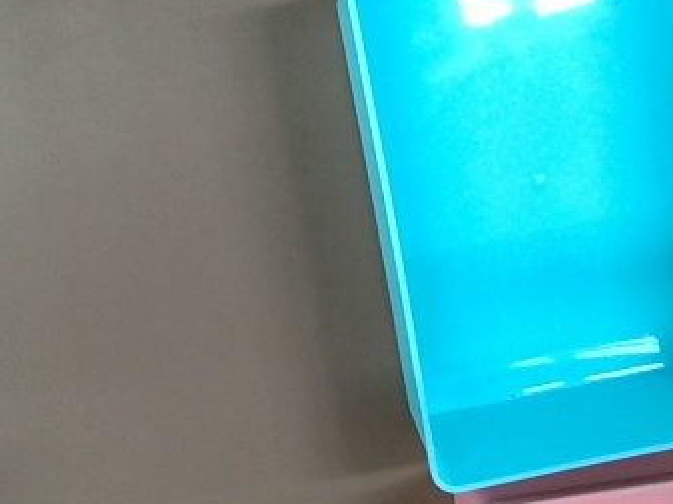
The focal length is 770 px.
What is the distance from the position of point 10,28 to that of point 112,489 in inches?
12.88

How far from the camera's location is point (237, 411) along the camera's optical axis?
0.542 metres

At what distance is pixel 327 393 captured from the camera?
54.9cm

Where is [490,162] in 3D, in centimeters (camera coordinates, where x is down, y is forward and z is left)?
(-6.0, 54.3, -10.1)

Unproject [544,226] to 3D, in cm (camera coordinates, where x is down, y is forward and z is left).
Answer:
(-1.7, 55.4, -13.9)

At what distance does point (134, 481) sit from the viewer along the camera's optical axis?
1.767ft

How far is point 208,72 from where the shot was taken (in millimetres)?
507

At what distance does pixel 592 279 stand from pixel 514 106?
5.21 inches

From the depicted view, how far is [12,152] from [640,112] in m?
0.420

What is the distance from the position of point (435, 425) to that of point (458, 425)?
16mm

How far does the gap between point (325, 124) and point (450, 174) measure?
92 millimetres

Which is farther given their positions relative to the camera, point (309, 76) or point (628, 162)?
point (628, 162)

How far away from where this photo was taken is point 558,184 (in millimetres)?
551

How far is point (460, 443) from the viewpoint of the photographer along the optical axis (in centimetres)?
51.4

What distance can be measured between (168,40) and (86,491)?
0.322m

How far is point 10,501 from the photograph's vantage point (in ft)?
1.732

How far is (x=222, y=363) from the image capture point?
21.08 inches

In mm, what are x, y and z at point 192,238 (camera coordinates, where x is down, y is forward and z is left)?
(-10, 520, 99)

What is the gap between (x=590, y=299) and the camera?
1.855 feet
